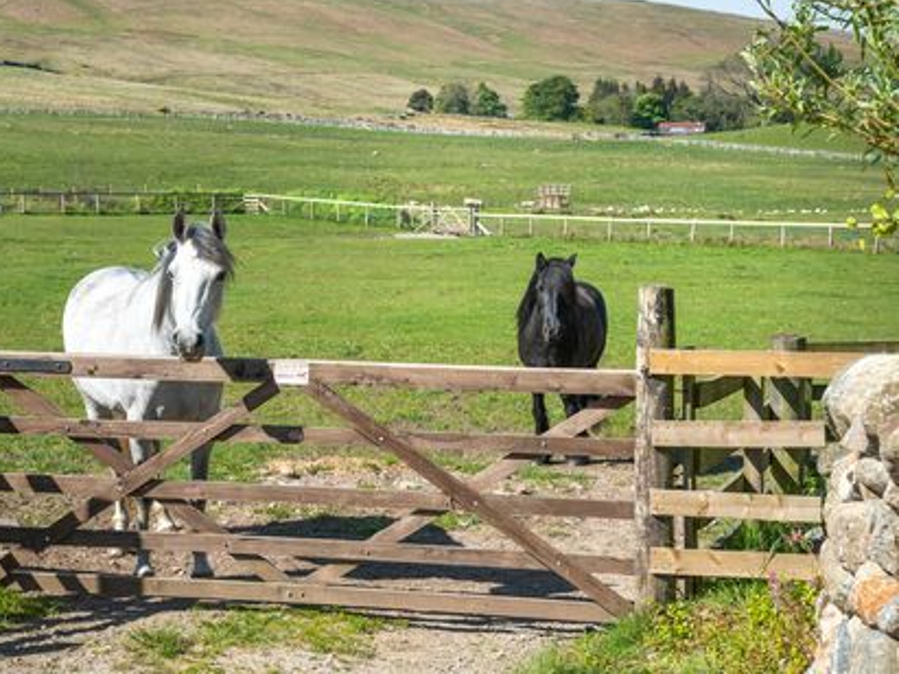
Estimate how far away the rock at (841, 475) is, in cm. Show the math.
Edges: (843, 455), (843, 502)
Physical size ≈ 20.9 cm
Size in pixels = 502 - 455 = 47 px
Focal length ≈ 1400 px
Depth = focal length · physical size / size in pixels = 1400 · 20.9 / 47 = 622.6 cm
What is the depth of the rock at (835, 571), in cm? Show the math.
Edges: (829, 539), (844, 610)
Physical size ≈ 32.7 cm
Size in pixels = √((844 - 829)² + (610 - 539)²) = 73 px
Depth = focal length · physical size / size in pixels = 1400 · 32.7 / 73 = 627.1 cm
